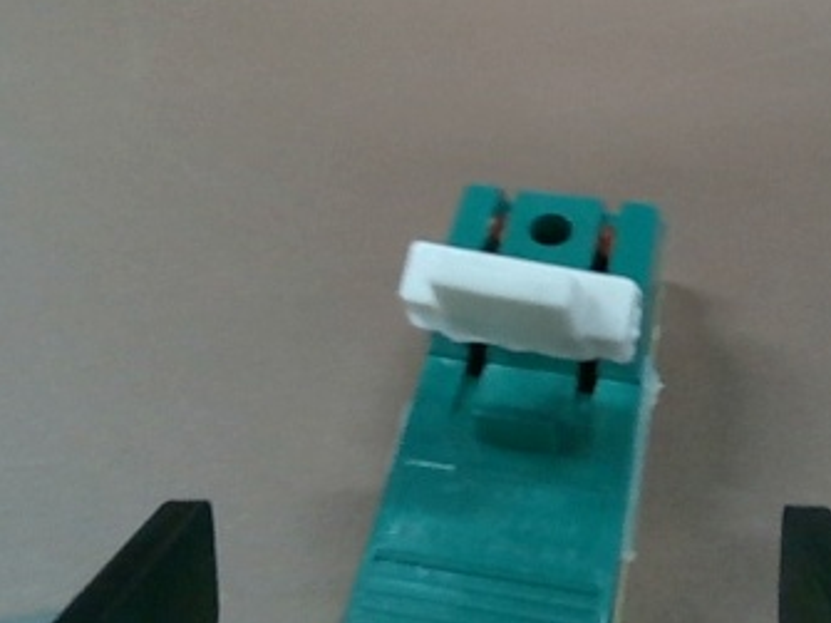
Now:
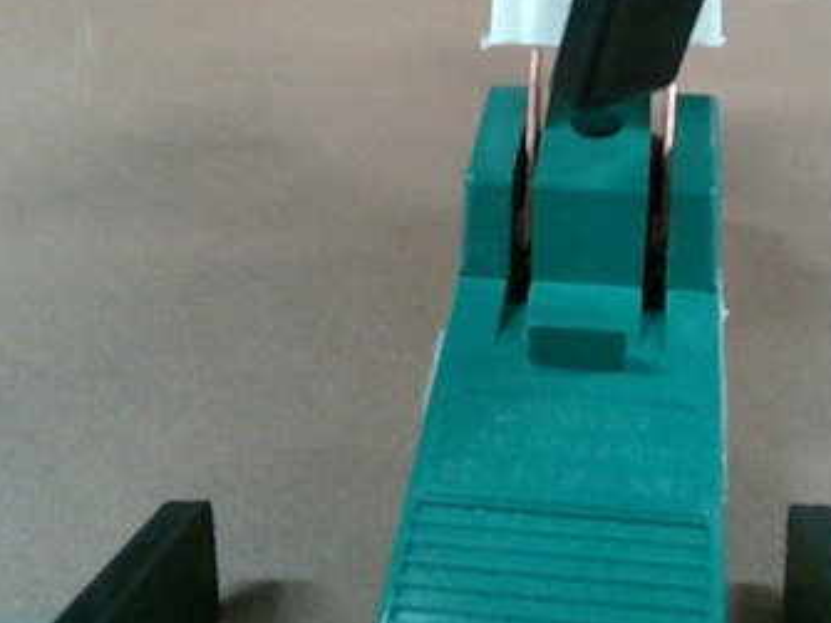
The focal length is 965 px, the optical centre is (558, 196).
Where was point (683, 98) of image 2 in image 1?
[629, 208]
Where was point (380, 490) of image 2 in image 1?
[358, 519]
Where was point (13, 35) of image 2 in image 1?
[71, 56]
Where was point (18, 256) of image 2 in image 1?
[71, 281]
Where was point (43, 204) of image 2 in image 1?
[93, 231]
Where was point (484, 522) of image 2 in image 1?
[423, 577]
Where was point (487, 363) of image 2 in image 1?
[442, 436]
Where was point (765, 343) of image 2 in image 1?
[698, 407]
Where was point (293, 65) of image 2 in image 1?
[316, 102]
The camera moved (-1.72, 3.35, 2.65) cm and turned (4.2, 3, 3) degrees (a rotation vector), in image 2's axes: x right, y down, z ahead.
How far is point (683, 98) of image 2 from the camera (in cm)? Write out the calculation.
Match in image 1: (629, 208)
Lens distortion: small
Corrected for the turn = (629, 208) rotated by (-4.2, -3, -3) degrees = (581, 276)
Disparity in y = 276 − 98 = 178 px
Pixels from centre = 276 − 196 = 80 px
Depth = (focal length × move down − pixels from centre × move ahead) ÷ disparity = (965 × 3.35 − 80 × 2.65) ÷ 178 = (3232.75 − 212) ÷ 178 = 3020.75 ÷ 178 = 17.0 cm
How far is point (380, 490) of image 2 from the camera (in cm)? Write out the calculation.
Match in image 1: (358, 519)
Lens distortion: small
Corrected for the turn = (358, 519) rotated by (-4.2, -3, -3) degrees = (318, 616)
Disparity in y = 616 − 490 = 126 px
Pixels from centre = 616 − 196 = 420 px
Depth = (focal length × move down − pixels from centre × move ahead) ÷ disparity = (965 × 3.35 − 420 × 2.65) ÷ 126 = (3232.75 − 1113) ÷ 126 = 2119.75 ÷ 126 = 16.8 cm
